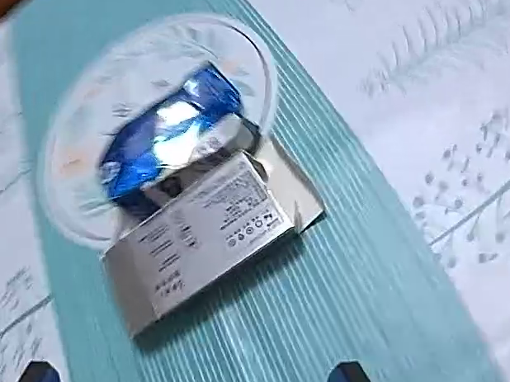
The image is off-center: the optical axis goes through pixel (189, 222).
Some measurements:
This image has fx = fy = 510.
Question: The camera defines the axes x right, y down, z forward. What's the position of the blue wrapper relative to it in centimeters?
Answer: (-0.2, -6.2, 29.3)

